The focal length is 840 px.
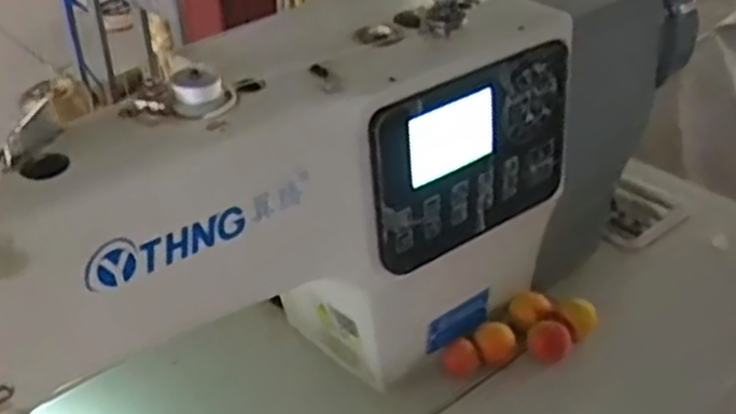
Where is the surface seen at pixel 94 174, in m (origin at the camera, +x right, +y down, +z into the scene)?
(-0.133, -0.016, 0.396)

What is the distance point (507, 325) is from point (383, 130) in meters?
0.21

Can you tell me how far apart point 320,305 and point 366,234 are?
9.7cm

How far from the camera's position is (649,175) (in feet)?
2.39

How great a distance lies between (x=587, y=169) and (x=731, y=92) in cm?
114.7

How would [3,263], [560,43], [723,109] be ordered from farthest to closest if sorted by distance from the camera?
[723,109], [560,43], [3,263]

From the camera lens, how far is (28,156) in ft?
1.22

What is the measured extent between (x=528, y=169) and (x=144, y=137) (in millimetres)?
239

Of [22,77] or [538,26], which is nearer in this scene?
[538,26]

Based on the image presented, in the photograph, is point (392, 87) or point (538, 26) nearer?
point (392, 87)

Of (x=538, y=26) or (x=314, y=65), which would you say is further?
(x=538, y=26)

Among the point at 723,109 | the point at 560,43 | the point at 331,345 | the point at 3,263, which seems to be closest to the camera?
the point at 3,263

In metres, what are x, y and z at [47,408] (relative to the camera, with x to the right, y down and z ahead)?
(-0.207, 0.130, 0.517)

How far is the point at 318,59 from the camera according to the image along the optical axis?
45.4 centimetres

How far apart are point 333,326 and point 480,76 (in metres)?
0.18

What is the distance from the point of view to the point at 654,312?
69.5cm

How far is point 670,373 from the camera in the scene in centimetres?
69.7

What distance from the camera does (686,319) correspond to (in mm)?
686

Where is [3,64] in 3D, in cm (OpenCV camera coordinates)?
(-108.8, -42.9, 241.6)

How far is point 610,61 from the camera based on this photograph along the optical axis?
23.65 inches

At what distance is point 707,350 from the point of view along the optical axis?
0.68 metres

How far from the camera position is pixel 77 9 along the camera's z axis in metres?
1.97

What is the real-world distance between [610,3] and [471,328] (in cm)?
23.4
